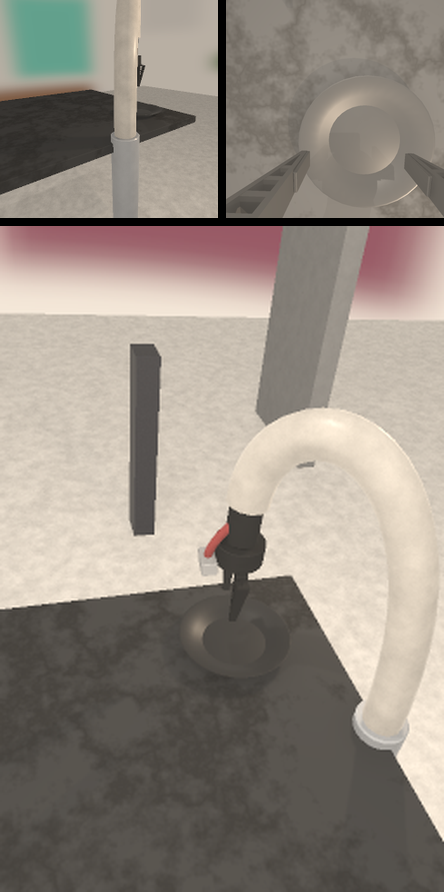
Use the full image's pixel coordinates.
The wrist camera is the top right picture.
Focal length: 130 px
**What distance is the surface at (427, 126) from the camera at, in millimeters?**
183 mm

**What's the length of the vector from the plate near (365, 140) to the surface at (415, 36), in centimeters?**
18.4 cm

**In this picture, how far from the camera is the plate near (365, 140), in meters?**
0.209 m

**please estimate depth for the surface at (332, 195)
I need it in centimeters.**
20.3 cm

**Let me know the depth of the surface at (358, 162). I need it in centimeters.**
21.3 cm

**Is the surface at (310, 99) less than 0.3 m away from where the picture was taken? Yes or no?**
yes

